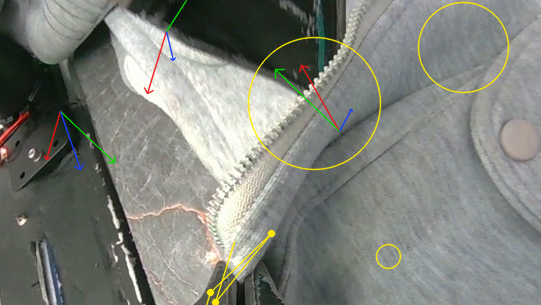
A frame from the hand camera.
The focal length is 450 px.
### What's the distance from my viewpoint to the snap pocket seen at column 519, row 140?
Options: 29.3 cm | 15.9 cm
15.9 cm

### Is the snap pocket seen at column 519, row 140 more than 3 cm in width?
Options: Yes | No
No

